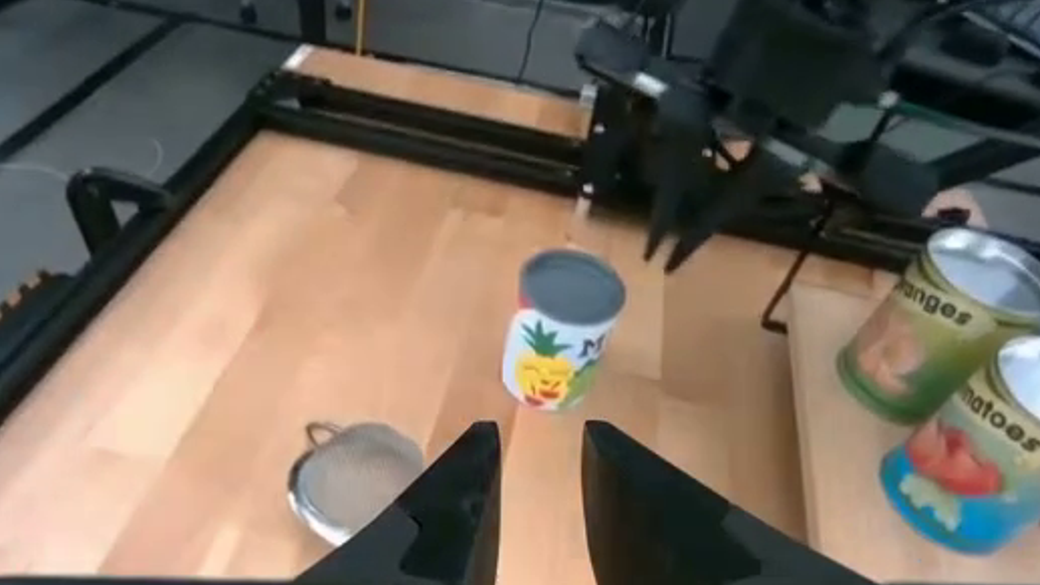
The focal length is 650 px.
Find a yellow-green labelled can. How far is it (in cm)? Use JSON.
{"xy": [978, 294], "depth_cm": 33.4}
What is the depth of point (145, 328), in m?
0.438
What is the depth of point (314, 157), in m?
0.592
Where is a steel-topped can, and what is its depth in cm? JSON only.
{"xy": [1008, 453], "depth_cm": 29.2}
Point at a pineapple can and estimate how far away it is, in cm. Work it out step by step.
Pixel: (572, 284)
Edge pixels: (545, 408), (581, 251)
Apparent span = √((581 - 545)² + (408 - 251)²) = 161 px
Actual span ≈ 10.3 cm
Distance from the camera = focal length × actual span / apparent span = 650 × 10.3 / 161 = 41.6 cm
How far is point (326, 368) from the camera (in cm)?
43.4
